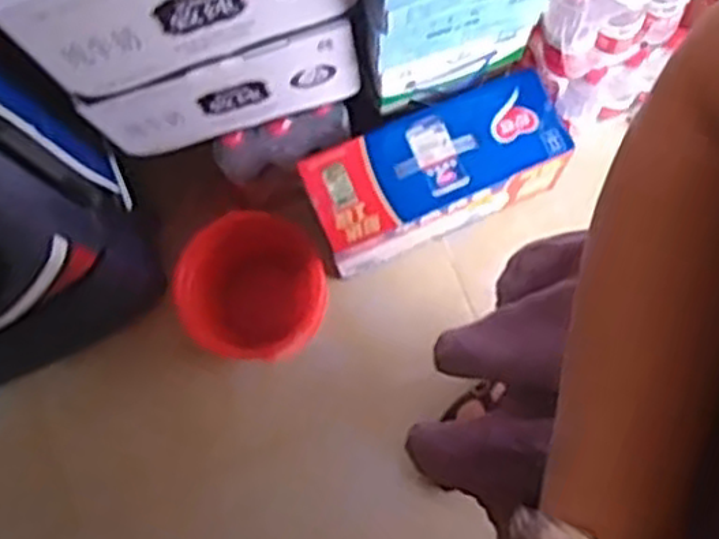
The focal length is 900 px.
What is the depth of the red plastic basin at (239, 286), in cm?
115.9
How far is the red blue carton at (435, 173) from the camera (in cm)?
119.9
